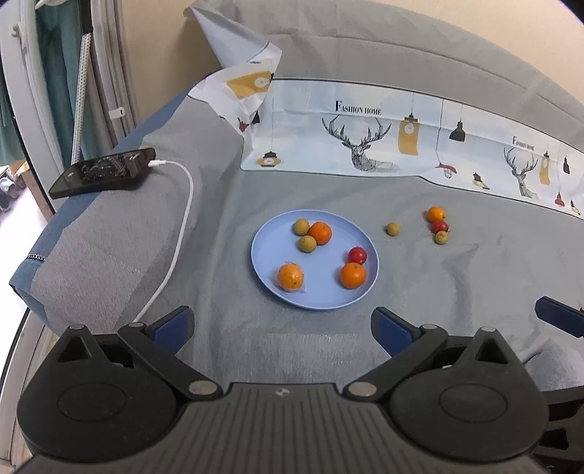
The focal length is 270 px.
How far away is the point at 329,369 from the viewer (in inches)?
12.12

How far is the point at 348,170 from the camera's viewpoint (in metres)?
0.626

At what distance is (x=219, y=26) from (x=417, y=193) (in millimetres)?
650

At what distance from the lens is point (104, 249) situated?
0.733ft

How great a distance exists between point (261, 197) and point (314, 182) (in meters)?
0.128

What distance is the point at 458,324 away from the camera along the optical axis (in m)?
0.348

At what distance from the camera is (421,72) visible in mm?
560

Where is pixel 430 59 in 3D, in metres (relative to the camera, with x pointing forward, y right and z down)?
(0.533, 0.396, -0.498)

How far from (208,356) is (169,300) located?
0.094 meters

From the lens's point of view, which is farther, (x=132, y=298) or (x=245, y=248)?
(x=245, y=248)

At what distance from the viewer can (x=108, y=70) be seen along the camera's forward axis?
0.517 meters

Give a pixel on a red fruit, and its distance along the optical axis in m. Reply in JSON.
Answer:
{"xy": [357, 255], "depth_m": 0.413}

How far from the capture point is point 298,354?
0.320 metres

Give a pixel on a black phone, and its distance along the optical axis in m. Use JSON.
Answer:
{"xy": [102, 172], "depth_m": 0.282}

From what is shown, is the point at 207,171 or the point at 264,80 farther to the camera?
the point at 264,80

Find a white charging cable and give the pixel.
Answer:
(183,224)

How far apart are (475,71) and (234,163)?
0.736 meters

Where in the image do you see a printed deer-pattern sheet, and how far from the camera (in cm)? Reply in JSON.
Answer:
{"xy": [365, 138], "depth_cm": 69.4}

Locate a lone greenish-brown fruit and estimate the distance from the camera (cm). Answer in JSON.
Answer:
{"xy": [392, 229], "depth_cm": 48.2}

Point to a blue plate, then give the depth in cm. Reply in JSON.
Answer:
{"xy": [266, 251], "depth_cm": 42.7}

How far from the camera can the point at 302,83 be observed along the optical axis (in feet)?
2.009

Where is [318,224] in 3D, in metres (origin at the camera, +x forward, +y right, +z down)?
(0.447, 0.055, -0.030)
